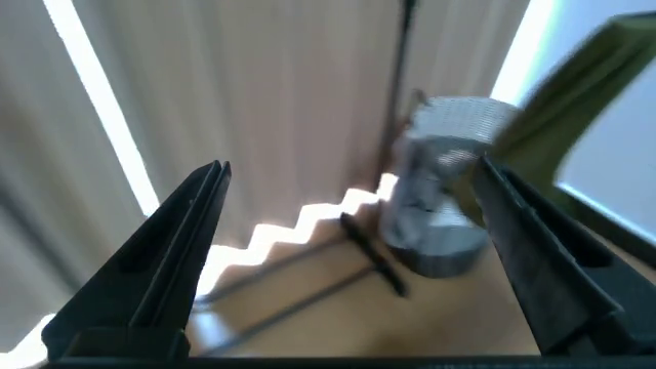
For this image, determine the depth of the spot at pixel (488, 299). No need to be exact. 1.03 metres
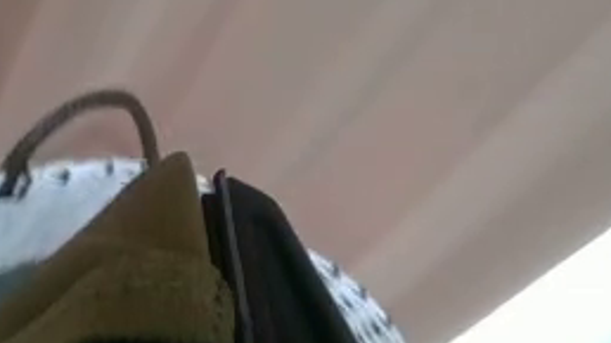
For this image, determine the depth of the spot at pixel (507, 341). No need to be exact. 0.96 metres
